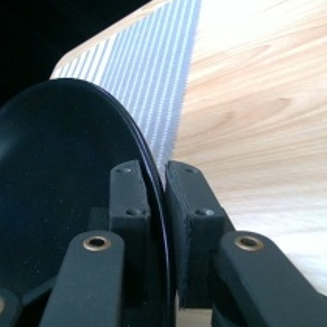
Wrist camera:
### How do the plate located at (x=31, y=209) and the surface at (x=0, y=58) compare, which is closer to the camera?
The plate located at (x=31, y=209) is the nearer one.

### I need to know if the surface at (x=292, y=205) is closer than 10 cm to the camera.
No

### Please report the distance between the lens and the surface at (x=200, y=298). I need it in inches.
It's 3.3 in away.

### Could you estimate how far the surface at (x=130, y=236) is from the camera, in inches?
The depth is 3.1 in.

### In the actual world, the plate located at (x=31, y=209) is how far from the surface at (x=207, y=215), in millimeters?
Roughly 153 mm in a straight line.

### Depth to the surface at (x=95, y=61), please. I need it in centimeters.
The surface at (x=95, y=61) sits about 49.6 cm away.

